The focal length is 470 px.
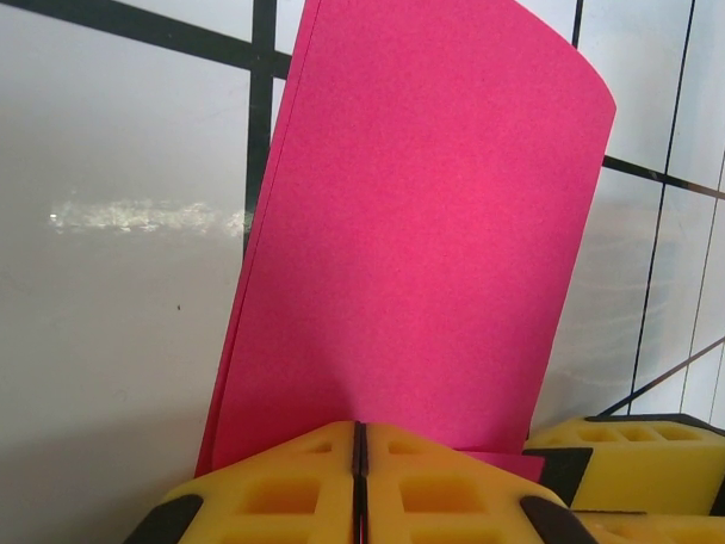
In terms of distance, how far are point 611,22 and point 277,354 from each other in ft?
0.483

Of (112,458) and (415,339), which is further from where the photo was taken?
(415,339)

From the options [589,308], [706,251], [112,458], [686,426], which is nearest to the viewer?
[112,458]

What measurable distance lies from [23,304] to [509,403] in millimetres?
118

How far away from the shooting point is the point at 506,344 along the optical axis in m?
0.126

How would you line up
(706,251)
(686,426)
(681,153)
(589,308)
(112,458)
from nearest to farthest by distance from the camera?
1. (112,458)
2. (686,426)
3. (589,308)
4. (681,153)
5. (706,251)

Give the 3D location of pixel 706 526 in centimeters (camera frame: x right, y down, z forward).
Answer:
(7.1, 5.2, 9.7)

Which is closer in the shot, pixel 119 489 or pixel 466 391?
pixel 119 489

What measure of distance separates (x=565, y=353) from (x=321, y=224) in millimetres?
116

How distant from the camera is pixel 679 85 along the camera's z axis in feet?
0.657

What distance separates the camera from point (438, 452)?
0.077 meters

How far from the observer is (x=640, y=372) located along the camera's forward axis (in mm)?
225

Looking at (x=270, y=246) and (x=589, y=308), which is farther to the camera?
(x=589, y=308)

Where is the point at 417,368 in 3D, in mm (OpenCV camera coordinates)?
(12, 21, 103)

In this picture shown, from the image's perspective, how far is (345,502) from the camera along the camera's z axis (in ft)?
0.208

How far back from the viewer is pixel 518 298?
127 mm

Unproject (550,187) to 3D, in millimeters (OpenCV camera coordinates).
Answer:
(52, -23, 130)

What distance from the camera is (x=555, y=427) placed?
155 millimetres

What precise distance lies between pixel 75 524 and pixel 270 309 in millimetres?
40

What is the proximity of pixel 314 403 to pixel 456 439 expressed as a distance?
0.049 meters

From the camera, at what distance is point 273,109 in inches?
2.89

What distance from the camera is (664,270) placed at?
0.226m

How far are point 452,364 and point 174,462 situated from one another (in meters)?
0.065
